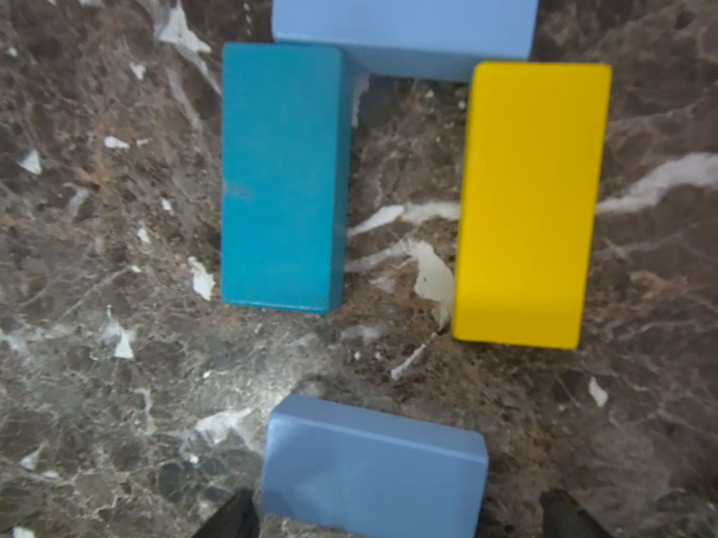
In order to align with the yellow block near (537,107), should the arm translate left or right?
=> right
depth from camera for the yellow block near (537,107)
(in centimeters) Number only.
=> 8
What is the fingertip distance to the light blue end block near (381,476)? (in centimeters) Number only.
=> 1
